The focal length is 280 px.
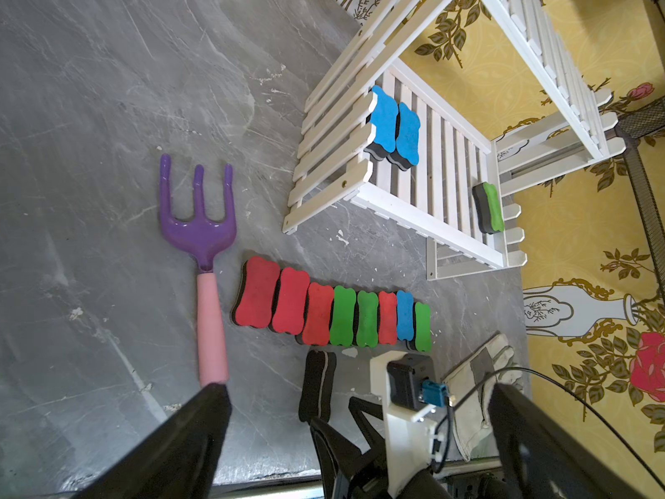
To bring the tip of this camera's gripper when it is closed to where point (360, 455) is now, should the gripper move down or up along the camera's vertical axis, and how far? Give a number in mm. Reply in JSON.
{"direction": "down", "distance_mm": 111}

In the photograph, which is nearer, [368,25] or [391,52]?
[391,52]

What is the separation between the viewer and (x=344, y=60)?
34.4cm

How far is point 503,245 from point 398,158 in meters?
0.22

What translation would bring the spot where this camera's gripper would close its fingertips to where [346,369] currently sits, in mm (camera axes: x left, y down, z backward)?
(-13, 104, -283)

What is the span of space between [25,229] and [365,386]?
38.2cm

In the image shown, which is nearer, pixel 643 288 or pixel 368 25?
pixel 368 25

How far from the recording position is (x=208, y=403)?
0.308 ft

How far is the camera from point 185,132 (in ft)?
1.08

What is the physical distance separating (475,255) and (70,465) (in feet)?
1.42

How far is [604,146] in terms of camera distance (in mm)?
310

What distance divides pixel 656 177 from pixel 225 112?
0.94 meters

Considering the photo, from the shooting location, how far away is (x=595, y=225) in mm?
679

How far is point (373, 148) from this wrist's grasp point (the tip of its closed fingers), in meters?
0.24

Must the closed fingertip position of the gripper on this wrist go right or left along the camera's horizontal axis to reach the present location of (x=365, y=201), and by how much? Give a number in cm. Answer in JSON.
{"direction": "right", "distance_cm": 2.5}

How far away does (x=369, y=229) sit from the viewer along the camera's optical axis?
45.2 centimetres

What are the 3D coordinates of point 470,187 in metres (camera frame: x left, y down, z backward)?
(-0.209, -0.088, -0.402)

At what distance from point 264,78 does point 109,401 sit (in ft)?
1.28

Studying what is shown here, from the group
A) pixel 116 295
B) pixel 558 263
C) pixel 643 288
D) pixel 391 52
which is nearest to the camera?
pixel 391 52

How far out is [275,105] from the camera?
40.2 centimetres

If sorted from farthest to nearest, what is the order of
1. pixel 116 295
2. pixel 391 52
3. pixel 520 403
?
pixel 116 295
pixel 391 52
pixel 520 403

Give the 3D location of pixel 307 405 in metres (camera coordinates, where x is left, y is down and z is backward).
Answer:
(0.026, 0.165, -0.323)

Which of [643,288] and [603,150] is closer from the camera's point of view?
[603,150]

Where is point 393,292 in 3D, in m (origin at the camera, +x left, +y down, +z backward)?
(-0.101, 0.065, -0.442)

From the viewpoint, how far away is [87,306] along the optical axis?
256 mm

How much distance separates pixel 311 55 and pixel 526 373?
78.3cm

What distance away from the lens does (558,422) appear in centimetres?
63.8
